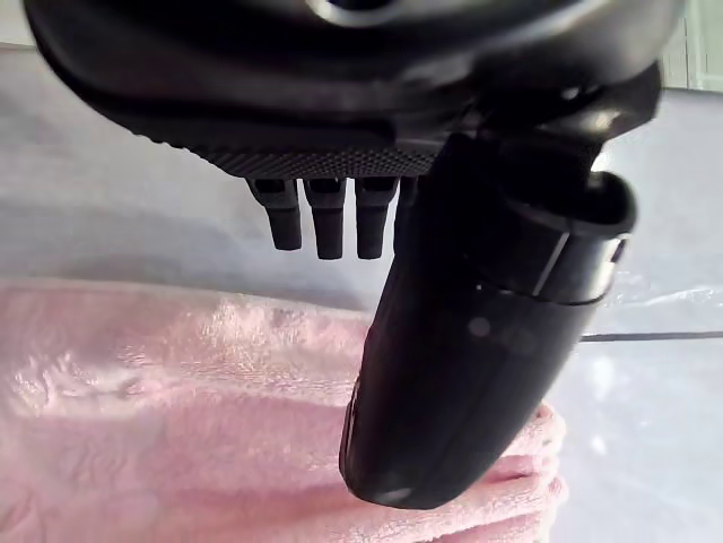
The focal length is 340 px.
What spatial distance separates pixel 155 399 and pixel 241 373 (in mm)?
47

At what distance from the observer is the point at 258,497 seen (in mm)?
181

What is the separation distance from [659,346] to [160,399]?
0.374 metres

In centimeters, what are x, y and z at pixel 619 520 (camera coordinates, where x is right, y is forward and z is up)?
(20.5, 28.9, -19.9)

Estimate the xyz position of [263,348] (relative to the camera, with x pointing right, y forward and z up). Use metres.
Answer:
(-0.063, 0.191, -0.035)

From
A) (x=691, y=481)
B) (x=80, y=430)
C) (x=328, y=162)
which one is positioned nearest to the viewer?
(x=328, y=162)

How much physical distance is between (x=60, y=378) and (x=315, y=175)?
0.200m

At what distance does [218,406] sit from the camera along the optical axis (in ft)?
0.614

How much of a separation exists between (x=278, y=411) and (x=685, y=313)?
0.338 metres

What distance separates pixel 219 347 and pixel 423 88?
0.180 m

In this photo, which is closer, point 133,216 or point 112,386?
point 112,386

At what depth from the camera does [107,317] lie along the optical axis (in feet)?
0.591

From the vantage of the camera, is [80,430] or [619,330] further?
[619,330]

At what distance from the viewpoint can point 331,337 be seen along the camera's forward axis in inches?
7.76

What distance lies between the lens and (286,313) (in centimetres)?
18.9

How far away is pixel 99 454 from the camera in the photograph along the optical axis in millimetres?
176

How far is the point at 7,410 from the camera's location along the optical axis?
182 mm

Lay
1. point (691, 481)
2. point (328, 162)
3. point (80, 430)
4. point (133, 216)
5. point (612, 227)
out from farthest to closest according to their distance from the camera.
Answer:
point (691, 481) > point (133, 216) > point (80, 430) > point (328, 162) > point (612, 227)

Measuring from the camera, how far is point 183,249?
248mm

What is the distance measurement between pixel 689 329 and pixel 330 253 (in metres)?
0.323

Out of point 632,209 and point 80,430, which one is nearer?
point 632,209

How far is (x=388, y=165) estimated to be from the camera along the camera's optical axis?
2.83 inches

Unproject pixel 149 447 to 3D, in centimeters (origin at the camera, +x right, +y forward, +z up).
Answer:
(-11.8, 17.8, -8.3)
